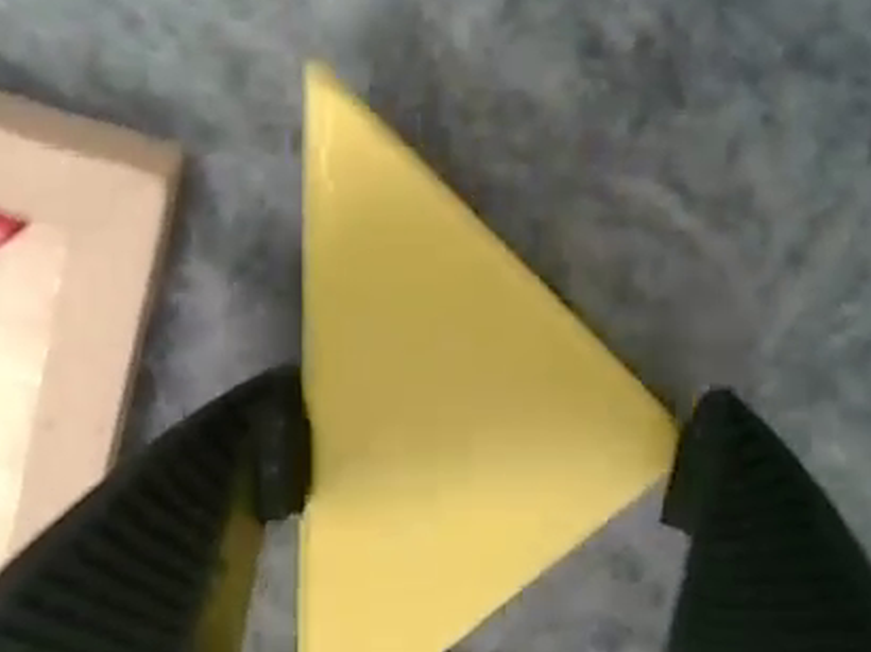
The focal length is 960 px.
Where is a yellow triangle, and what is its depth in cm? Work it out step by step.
Pixel: (481, 430)
Edges: (308, 409), (669, 414)
Span in the image = sqrt((669 - 308)^2 + (414 - 409)^2) = 361 px
Actual span ≈ 4.2 cm
Distance = focal length * actual span / span in the image = 960 * 4.2 / 361 = 11.2 cm
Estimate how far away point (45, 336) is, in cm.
11.6
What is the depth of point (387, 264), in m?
0.102
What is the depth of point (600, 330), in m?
0.117
